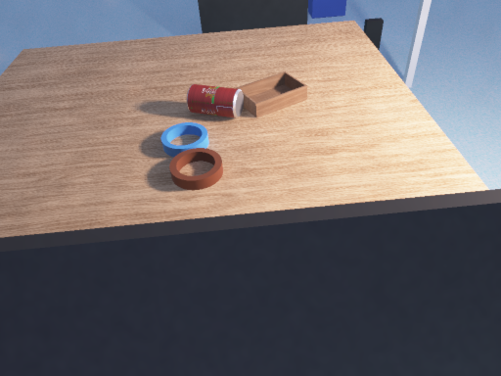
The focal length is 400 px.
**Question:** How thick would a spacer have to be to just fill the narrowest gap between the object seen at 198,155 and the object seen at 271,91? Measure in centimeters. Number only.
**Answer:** 17.6

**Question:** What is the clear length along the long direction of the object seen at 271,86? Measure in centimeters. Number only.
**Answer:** 13.6

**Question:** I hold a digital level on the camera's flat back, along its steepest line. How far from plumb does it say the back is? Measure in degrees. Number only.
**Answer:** 42

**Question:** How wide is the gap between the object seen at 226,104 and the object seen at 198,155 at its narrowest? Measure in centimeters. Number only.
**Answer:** 13.6

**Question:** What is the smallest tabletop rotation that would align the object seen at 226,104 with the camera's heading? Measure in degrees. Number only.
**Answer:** 69

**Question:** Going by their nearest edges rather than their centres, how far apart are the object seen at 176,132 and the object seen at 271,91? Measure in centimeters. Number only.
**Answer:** 13.1

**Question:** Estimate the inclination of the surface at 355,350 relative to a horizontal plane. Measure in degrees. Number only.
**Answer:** 90

